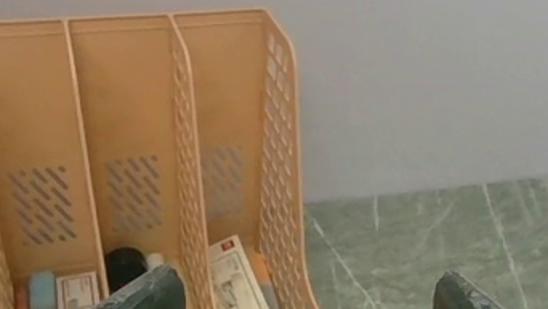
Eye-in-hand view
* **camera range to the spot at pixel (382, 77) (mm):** 753
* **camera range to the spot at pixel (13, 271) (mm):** 667
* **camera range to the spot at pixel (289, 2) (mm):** 681
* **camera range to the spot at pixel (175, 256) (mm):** 706
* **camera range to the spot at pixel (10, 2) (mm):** 624
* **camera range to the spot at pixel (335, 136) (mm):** 783
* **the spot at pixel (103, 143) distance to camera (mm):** 621
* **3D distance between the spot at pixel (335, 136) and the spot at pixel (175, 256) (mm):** 223
